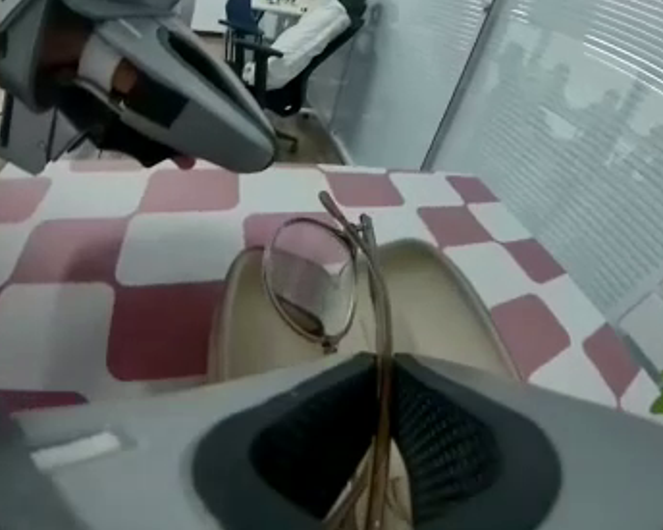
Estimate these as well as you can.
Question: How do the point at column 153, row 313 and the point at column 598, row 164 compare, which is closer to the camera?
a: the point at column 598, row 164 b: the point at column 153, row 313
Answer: b

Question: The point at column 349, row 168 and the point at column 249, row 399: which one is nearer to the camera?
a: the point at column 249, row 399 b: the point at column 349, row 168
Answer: a

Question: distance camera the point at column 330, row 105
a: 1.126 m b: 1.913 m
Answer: b

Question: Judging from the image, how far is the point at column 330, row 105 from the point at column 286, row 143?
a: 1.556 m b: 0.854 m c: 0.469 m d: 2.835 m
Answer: c

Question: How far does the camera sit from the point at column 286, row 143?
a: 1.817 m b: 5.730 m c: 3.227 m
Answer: a

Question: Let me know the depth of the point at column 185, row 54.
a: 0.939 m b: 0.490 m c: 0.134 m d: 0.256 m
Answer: c

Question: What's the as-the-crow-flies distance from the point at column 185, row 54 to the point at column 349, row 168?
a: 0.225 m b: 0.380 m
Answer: a

